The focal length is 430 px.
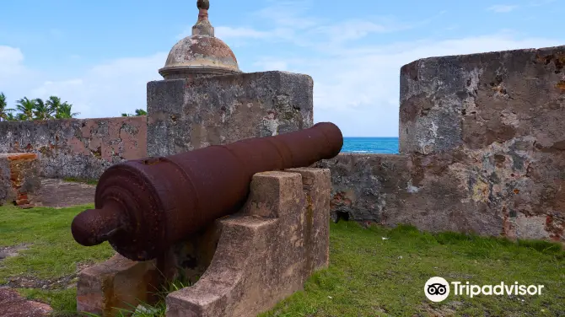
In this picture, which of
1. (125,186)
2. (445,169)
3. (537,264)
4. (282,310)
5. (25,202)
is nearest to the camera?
(125,186)

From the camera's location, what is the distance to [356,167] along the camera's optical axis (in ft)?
17.5

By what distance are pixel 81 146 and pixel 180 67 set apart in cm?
458

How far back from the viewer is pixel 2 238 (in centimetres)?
502

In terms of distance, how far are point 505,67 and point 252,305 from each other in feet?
11.8

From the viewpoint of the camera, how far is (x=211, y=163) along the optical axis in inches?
107

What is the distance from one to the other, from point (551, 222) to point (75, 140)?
10563mm

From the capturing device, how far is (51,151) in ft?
38.3

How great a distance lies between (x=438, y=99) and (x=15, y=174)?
704 centimetres

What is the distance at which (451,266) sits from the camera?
388 centimetres

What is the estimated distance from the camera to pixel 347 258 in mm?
4012

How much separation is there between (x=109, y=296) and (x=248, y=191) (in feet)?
3.71

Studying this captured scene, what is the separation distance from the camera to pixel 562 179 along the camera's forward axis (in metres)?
4.25

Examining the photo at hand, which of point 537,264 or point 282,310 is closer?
point 282,310

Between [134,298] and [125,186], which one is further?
[134,298]

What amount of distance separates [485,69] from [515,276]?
2166mm

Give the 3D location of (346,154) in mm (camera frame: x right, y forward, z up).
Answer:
(800, 5406, 48)

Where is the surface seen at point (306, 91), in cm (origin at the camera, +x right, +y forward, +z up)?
(30, 532, 83)

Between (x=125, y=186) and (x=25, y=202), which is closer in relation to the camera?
(x=125, y=186)

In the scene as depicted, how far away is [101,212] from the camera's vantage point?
7.27 ft

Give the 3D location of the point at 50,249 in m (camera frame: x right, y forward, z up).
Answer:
(-2.39, 4.43, -0.93)

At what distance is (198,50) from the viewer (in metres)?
8.20

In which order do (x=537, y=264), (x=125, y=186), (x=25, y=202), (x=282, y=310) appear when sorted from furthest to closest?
(x=25, y=202), (x=537, y=264), (x=282, y=310), (x=125, y=186)
